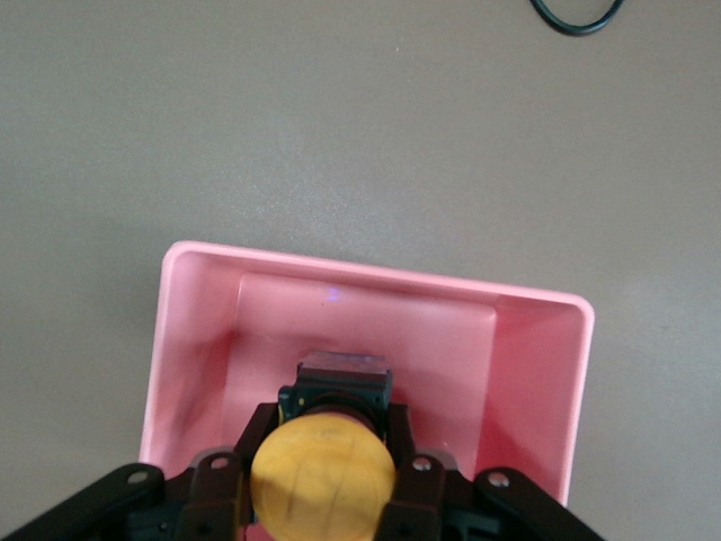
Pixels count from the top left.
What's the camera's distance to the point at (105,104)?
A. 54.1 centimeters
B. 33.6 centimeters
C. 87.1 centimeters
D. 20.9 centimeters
D
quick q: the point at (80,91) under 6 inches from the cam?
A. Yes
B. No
B
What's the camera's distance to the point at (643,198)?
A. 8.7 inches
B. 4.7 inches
A
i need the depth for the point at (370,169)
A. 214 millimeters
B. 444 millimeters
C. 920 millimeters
A
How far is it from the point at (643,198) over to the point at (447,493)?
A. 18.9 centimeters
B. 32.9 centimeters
A
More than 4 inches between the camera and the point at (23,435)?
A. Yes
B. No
A
